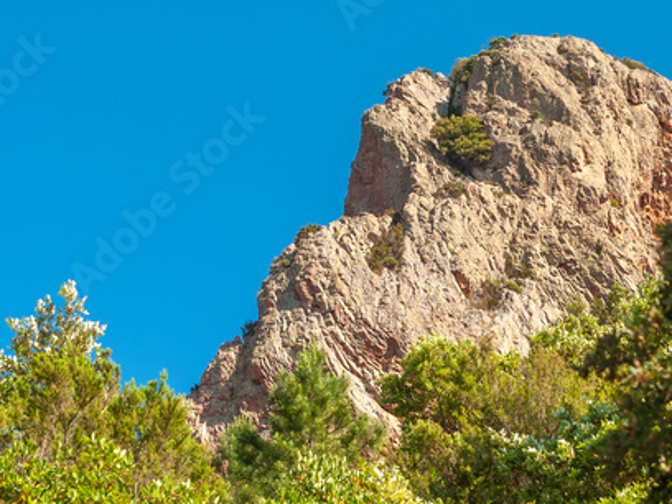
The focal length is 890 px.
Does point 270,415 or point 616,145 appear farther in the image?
point 616,145

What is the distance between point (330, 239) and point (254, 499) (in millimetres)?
34177

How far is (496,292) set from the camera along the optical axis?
58596 mm

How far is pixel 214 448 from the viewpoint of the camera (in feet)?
146

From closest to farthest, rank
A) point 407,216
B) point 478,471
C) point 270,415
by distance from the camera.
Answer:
point 478,471
point 270,415
point 407,216

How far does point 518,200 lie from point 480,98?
33.9ft

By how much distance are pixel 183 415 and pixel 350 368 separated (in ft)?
84.2

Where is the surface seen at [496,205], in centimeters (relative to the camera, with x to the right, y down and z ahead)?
(1137, -339, 6323)

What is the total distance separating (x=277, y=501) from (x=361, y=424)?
18614 millimetres

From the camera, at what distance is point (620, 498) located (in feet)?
47.6

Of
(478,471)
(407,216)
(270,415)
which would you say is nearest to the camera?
(478,471)

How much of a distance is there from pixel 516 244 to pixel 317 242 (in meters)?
14.5

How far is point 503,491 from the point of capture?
20745 mm

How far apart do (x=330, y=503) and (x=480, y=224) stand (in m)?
49.6

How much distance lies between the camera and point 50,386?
1005 inches

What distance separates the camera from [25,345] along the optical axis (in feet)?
92.5

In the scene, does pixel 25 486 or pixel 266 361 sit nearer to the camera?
pixel 25 486

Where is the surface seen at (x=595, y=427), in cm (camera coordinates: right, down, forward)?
(497, 333, 1743)

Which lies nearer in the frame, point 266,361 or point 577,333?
point 577,333

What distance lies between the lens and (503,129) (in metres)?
66.9

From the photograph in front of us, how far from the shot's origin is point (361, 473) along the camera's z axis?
1647cm

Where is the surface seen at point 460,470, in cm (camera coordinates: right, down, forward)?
(310, 542, 2275)

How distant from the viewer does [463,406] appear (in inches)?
1194
